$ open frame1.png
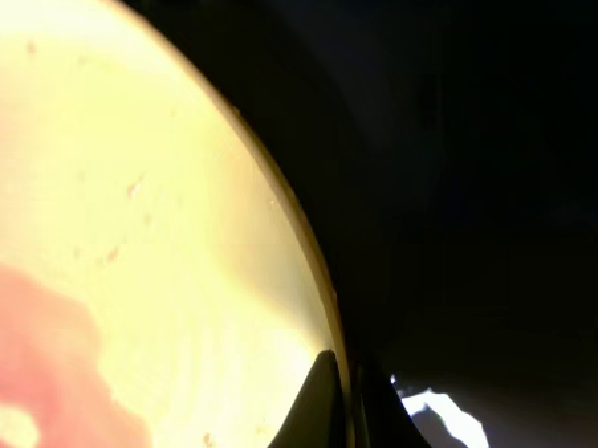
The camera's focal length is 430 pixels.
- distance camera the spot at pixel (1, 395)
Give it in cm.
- 14.6 centimeters
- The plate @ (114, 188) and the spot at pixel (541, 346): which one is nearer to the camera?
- The spot at pixel (541, 346)
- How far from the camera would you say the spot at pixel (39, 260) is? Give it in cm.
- 12.7 centimeters
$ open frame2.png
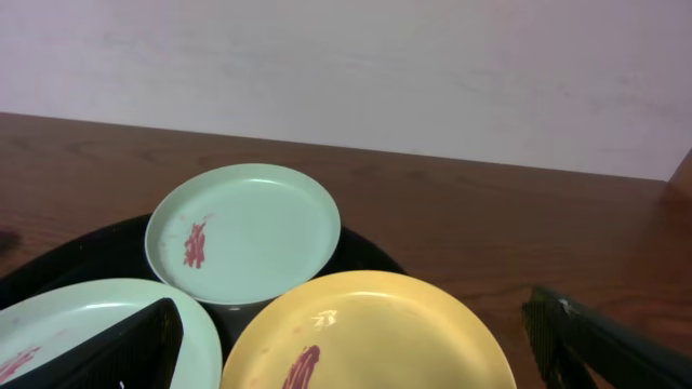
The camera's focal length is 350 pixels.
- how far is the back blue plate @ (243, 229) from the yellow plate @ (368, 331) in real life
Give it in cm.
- 16.5 centimeters
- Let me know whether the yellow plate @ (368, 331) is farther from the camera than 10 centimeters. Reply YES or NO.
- YES
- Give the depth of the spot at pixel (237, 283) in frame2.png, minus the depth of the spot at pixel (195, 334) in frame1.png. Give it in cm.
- 19.7 centimeters
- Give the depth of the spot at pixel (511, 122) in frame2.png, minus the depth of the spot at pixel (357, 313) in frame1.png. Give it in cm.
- 49.5 centimeters
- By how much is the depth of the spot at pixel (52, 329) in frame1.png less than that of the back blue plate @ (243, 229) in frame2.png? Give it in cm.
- 22.8 centimeters
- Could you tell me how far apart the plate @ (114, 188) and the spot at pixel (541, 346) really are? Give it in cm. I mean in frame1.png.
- 10.6 centimeters
